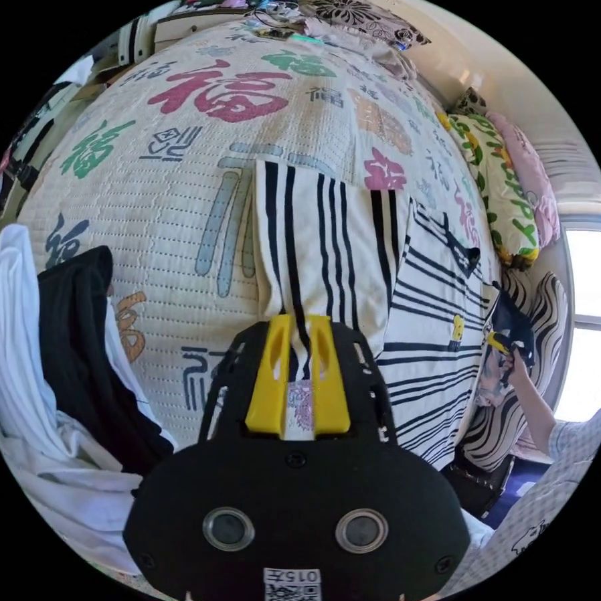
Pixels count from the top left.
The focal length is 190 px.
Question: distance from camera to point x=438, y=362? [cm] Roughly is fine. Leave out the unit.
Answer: 32

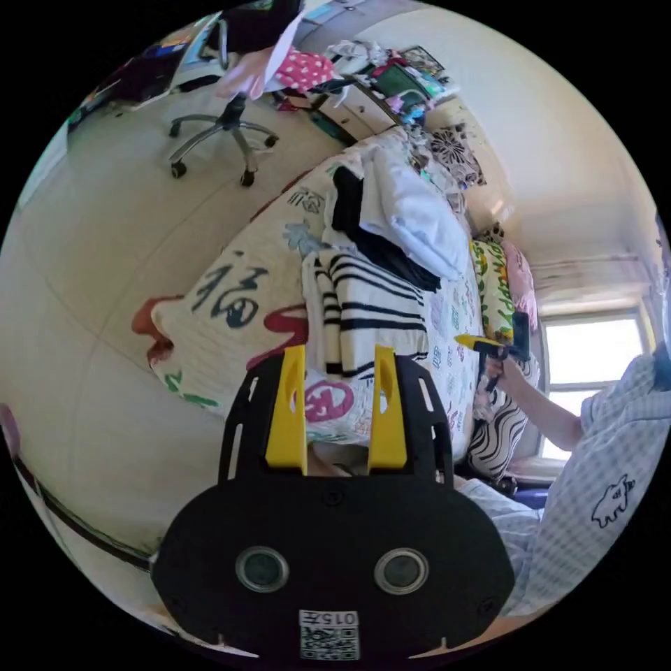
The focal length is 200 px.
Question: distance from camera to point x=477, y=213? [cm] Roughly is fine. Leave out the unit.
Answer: 147

